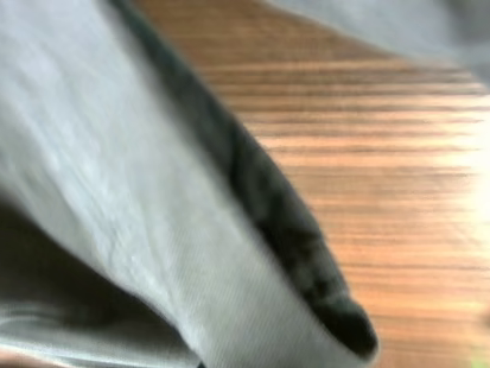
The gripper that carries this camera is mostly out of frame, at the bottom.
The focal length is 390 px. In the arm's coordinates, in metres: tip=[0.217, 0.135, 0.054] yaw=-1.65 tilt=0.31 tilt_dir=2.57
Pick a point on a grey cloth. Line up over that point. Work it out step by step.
Grey cloth: at (94, 238)
Where the gripper would land: (262, 218)
Gap right in the image ~ -0.068 m
Gap up in the image ~ -0.020 m
Image right, in the arm's axes = (cos(yaw), sin(yaw)) = (cos(-1.65), sin(-1.65)) = (-0.079, -0.997)
Image up, in the arm's axes = (-sin(yaw), cos(yaw)) = (0.997, -0.079)
Move = gap right * image right + gap up * image up = -0.068 * (-0.079, -0.997) + (-0.020) * (0.997, -0.079) = (-0.015, 0.069) m
New position = tip + move = (0.217, 0.135) + (-0.015, 0.069) = (0.202, 0.204) m
Distance to move = sqrt((-0.015)**2 + 0.069**2) = 0.071 m
Lined up to begin with (within 0.02 m)? 0.071 >= 0.02, so no
